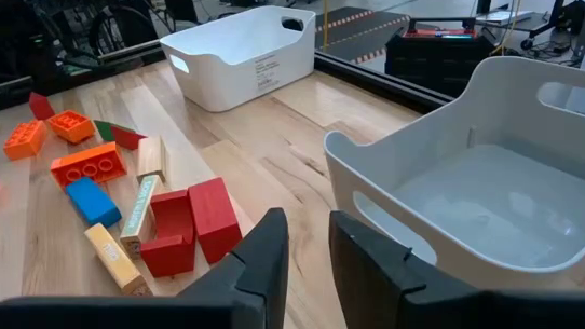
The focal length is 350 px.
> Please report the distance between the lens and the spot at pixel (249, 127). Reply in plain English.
1.4ft or so.
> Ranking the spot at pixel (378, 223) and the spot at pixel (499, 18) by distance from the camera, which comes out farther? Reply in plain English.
The farther one is the spot at pixel (499, 18).
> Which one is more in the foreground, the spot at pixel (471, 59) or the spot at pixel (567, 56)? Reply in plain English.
the spot at pixel (471, 59)
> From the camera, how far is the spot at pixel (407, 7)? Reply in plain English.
Depth: 12.7ft.
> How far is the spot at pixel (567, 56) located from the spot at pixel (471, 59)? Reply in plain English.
4.1ft or so.
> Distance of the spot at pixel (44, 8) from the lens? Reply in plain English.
Depth: 1.8ft.
